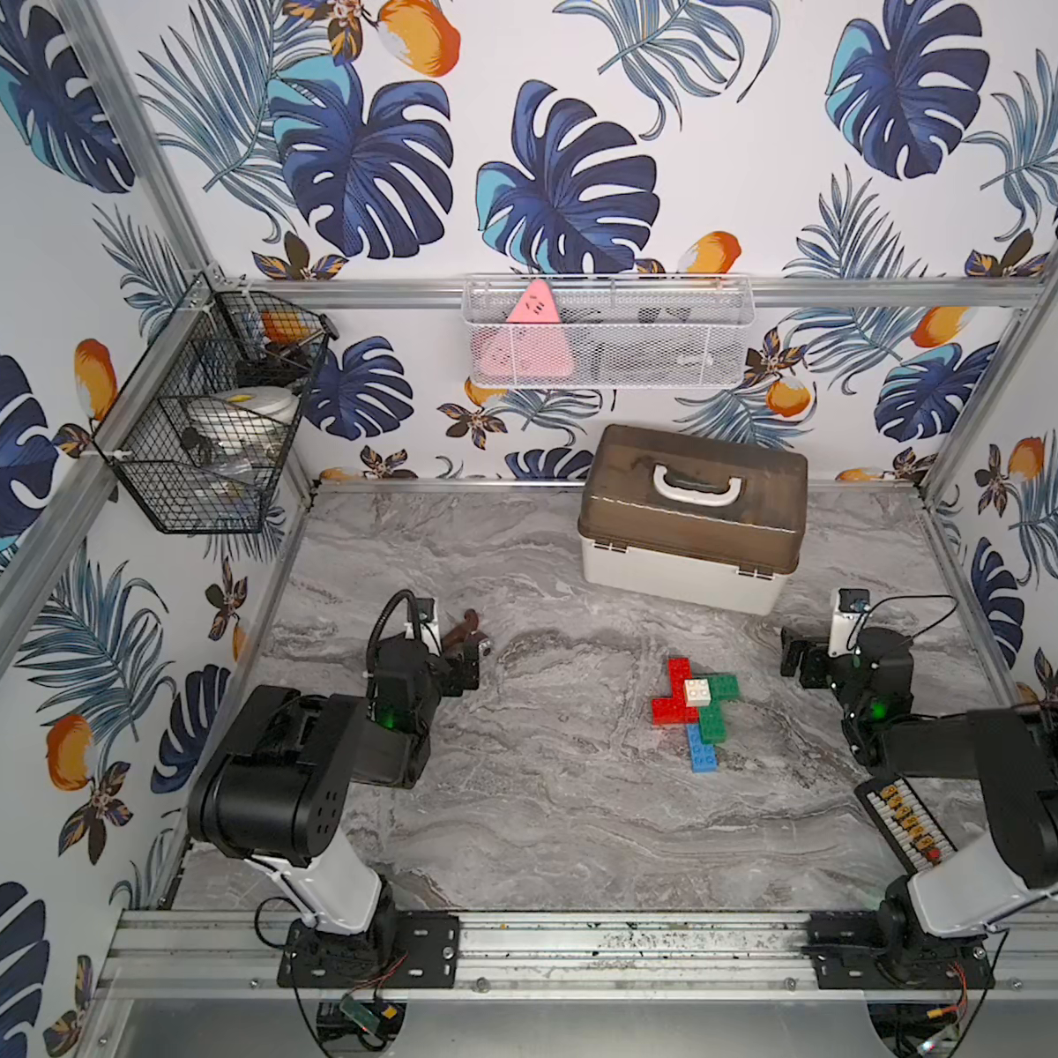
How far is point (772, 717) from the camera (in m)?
0.95
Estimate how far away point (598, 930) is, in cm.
78.4
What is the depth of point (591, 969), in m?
0.75
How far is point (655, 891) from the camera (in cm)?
80.6
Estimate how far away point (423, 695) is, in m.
0.78
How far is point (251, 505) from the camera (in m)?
0.77
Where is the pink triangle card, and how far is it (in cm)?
(525, 347), 89.0 cm
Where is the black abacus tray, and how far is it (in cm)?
(895, 805), 85.0 cm
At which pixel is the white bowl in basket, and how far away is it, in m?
(234, 418), 0.812 m
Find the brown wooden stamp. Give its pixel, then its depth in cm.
(467, 631), 100.6 cm
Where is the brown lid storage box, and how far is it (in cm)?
(666, 518), 91.8 cm
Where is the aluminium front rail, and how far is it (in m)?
(149, 956), 0.775 m
